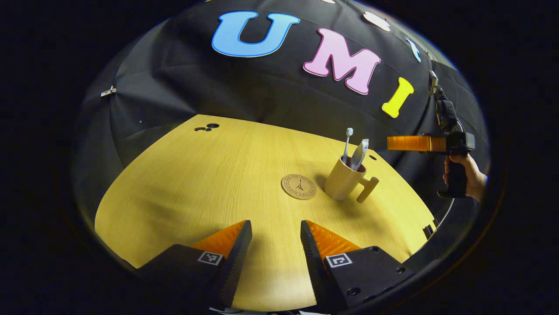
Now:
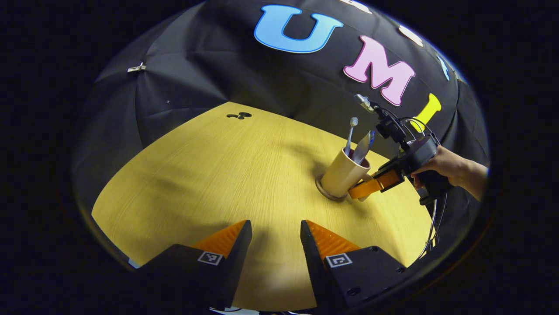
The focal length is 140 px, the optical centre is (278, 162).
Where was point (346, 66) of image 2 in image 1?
[305, 62]
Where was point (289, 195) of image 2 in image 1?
[254, 199]
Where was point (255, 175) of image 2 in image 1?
[221, 184]
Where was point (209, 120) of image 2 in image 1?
[178, 136]
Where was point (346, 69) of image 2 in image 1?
[306, 65]
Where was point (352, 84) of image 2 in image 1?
[314, 79]
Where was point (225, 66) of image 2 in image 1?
[189, 80]
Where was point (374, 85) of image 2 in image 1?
[337, 78]
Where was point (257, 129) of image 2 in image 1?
[225, 138]
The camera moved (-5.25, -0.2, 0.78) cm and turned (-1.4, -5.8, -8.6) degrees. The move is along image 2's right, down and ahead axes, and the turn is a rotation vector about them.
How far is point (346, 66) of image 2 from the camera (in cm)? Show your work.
Match in image 1: (305, 62)
Lens distortion: too large to triangulate
Depth by eye ≈ 38.8 cm
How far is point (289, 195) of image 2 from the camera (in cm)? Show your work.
Match in image 1: (254, 199)
Lens distortion: too large to triangulate
Depth by eye ≈ 26.4 cm
